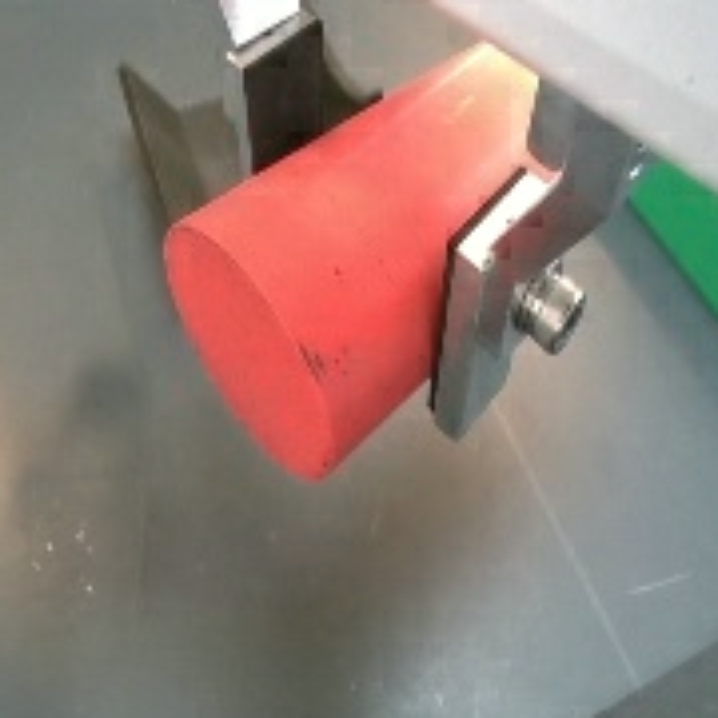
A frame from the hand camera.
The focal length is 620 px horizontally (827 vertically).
Is it more than 7 cm from the camera to the point at [360, 137]?
yes

Compare the point at [269, 408] with the point at [372, 696]: which one is closer to the camera?
the point at [269, 408]

Say whether the point at [21, 384] sits closer to the lens than the point at [153, 113] does.
yes

